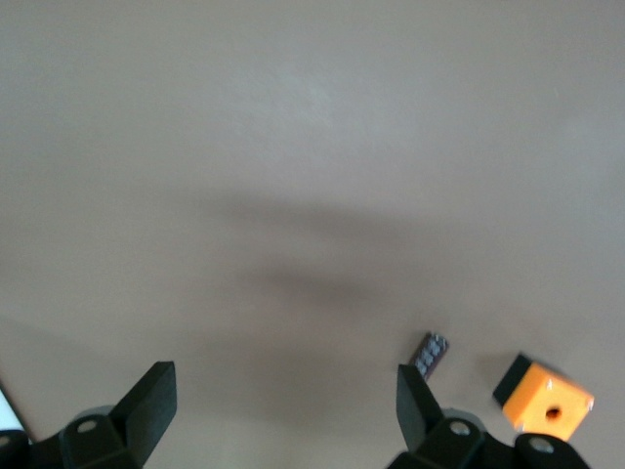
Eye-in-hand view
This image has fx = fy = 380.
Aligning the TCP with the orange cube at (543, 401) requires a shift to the right.
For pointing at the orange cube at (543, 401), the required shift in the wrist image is down.
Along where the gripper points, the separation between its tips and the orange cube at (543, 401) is 0.28 meters.
